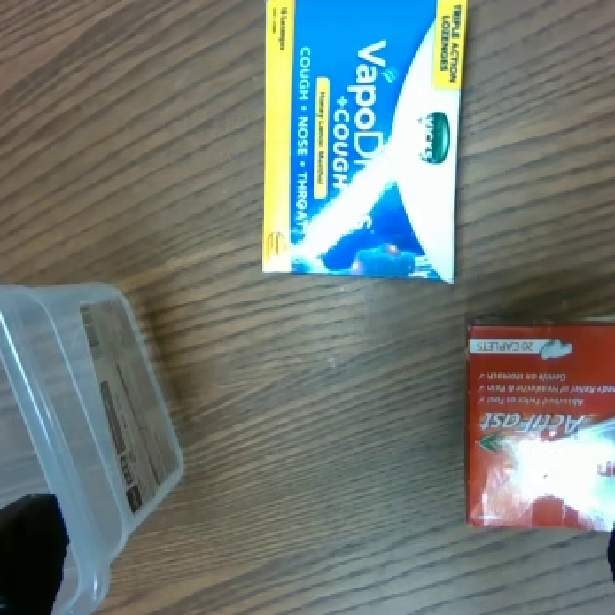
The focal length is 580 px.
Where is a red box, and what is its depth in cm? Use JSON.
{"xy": [557, 374], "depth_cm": 22.8}
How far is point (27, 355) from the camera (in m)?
0.202
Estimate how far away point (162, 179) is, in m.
0.282
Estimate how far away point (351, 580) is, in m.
0.293
